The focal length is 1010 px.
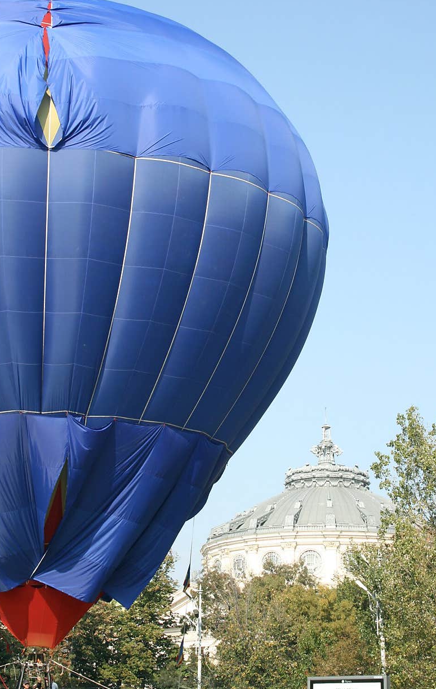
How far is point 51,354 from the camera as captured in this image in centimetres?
1705

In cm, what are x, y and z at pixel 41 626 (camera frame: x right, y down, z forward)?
(-313, 499, 1794)

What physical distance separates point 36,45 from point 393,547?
1975 cm

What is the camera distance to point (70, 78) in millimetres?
17265

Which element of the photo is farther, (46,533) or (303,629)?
(303,629)

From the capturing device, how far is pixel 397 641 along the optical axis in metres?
29.4

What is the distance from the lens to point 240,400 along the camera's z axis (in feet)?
62.8

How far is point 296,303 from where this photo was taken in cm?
1966

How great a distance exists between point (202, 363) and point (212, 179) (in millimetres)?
3247

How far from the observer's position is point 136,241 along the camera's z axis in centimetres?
1716

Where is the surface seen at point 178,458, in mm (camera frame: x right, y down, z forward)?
(-705, 2048, 18233)

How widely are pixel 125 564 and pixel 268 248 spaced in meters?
6.34

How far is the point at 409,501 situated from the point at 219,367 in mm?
14659

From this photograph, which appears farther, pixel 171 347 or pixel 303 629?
pixel 303 629

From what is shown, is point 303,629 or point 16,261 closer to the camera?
point 16,261

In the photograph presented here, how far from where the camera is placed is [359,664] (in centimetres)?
5168

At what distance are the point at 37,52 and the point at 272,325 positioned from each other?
6.45 m

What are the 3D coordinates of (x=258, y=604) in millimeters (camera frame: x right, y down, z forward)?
(2193, 14176, 55211)

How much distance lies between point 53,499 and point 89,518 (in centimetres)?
76

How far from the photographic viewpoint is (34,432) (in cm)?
1719

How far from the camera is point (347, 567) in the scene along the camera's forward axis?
202 feet
